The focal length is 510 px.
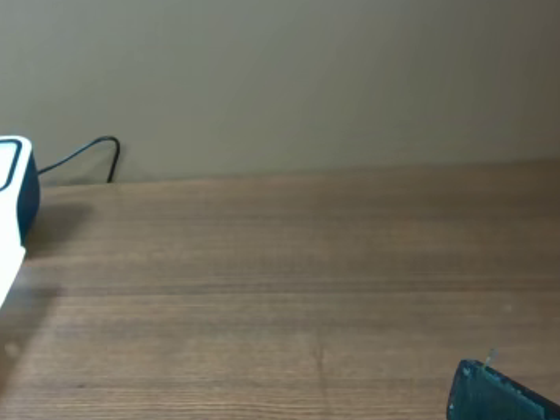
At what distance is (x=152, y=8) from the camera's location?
0.533 meters

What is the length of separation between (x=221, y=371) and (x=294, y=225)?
207 mm

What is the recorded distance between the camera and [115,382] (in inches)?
13.05

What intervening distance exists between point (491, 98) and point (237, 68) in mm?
296

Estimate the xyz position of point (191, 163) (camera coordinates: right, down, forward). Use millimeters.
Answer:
(-110, -58, 623)

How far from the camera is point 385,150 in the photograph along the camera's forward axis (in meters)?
0.644

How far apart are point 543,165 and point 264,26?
370mm

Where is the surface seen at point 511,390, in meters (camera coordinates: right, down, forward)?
(0.035, 0.027, 0.084)

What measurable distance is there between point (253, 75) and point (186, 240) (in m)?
0.212

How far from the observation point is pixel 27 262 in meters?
0.456

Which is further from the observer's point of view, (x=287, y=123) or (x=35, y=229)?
(x=287, y=123)

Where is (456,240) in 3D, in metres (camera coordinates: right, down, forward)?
(0.159, 0.028, 0.500)

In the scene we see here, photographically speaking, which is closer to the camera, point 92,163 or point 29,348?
point 29,348

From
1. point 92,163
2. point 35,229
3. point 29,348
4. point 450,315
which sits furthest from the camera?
point 92,163

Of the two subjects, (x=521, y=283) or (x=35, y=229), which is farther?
(x=35, y=229)

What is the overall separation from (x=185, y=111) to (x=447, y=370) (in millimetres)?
390

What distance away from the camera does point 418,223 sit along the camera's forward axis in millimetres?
527

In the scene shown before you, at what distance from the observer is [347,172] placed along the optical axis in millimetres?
638

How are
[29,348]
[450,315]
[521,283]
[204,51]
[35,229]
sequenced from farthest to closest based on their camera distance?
[204,51], [35,229], [521,283], [450,315], [29,348]

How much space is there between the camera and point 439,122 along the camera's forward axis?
63.4 cm

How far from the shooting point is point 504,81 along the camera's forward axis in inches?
24.39

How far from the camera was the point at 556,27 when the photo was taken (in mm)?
597

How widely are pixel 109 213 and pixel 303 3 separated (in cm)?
30.9
